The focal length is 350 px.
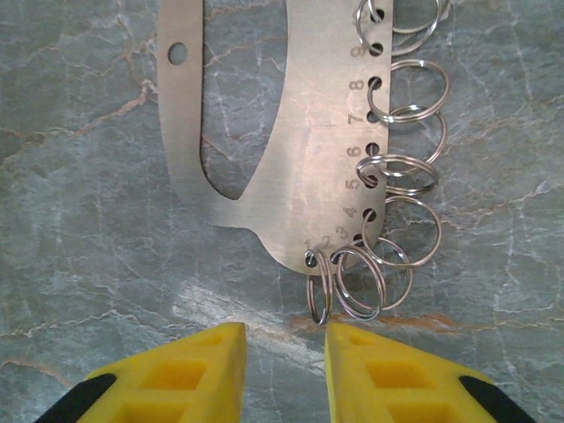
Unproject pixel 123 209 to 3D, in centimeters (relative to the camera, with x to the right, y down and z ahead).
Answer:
(-6.4, 0.0, 13.5)

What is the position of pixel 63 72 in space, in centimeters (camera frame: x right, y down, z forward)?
(-9.1, -5.6, 14.0)

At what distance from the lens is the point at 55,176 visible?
0.471 ft

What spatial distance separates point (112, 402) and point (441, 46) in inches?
4.69

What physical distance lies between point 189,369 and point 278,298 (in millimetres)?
52

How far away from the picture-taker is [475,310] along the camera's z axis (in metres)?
0.103

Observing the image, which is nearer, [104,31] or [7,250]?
[104,31]

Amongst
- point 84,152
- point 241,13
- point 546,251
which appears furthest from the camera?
point 84,152

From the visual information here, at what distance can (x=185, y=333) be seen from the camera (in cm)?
13.1

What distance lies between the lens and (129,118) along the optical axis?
13.2 cm

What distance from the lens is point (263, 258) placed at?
0.121 metres

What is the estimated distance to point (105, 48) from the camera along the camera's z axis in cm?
13.3

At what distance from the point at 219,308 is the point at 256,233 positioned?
1.25 inches

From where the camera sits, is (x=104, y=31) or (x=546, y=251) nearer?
(x=546, y=251)

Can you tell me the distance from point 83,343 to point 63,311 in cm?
1.6

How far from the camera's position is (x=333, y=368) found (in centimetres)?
8.2

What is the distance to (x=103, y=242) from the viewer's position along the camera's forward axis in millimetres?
139

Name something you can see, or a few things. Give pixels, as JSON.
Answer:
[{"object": "keyring", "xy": [374, 161]}]
